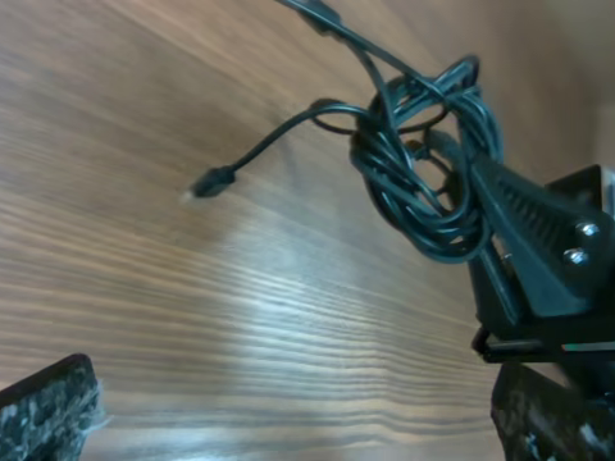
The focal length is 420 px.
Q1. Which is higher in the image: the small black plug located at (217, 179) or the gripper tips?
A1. The small black plug located at (217, 179).

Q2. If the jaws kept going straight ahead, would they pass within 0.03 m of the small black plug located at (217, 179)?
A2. No.

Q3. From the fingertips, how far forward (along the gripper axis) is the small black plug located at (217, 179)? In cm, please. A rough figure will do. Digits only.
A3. 21

